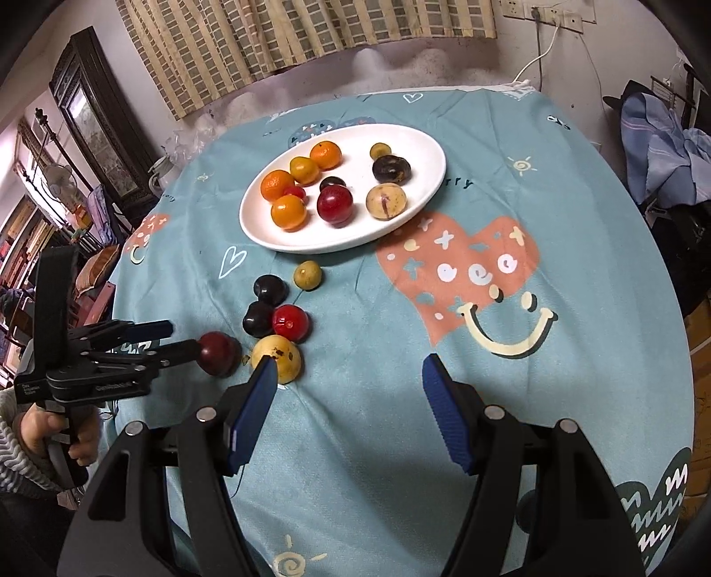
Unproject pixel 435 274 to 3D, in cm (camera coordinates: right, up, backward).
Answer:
(7.0, 1.3, -22.3)

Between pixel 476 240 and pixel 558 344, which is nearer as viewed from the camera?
pixel 558 344

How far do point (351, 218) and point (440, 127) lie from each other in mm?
224

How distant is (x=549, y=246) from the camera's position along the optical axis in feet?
0.641

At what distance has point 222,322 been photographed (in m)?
0.266

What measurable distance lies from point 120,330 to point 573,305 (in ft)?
1.307

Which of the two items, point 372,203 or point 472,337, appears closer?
point 472,337

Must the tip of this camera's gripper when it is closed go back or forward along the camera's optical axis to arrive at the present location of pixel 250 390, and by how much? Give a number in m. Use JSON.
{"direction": "back", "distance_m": 0.044}

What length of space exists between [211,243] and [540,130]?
1.715 feet

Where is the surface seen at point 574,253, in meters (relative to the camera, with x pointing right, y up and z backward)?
(0.199, 0.033, -0.183)

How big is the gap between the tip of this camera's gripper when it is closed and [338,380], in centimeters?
7.8

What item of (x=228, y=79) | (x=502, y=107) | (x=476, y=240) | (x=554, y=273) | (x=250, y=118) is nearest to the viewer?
(x=554, y=273)

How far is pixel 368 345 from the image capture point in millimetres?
209

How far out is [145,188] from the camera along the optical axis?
1.211 meters

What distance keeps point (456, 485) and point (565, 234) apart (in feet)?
0.757

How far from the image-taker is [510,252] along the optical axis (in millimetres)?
207

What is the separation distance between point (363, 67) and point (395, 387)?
3.673ft

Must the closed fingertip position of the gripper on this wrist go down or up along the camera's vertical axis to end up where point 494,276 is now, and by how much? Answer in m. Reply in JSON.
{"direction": "up", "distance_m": 0.047}

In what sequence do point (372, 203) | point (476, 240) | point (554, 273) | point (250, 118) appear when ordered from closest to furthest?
point (554, 273), point (476, 240), point (372, 203), point (250, 118)

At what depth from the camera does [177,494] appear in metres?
0.162

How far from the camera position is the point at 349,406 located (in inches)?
7.30

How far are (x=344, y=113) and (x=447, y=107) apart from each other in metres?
0.201

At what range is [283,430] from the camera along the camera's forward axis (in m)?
0.186

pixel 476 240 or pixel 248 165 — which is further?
pixel 248 165

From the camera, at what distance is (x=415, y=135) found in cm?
31.4

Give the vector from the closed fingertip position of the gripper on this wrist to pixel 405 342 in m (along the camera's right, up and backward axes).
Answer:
(0.040, -0.003, -0.072)

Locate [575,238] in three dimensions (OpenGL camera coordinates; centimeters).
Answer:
(20.8, 4.8, -18.9)
